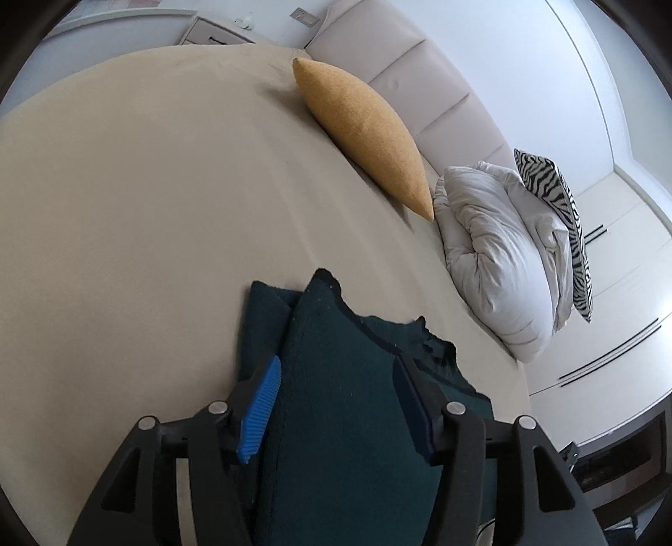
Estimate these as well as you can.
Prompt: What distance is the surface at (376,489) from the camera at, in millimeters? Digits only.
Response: 160

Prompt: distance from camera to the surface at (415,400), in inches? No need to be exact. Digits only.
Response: 3

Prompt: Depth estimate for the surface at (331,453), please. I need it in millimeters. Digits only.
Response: 155

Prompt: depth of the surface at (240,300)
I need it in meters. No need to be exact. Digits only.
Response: 0.17

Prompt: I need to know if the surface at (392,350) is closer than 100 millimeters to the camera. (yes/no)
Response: no

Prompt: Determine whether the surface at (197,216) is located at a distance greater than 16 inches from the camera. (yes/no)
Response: no

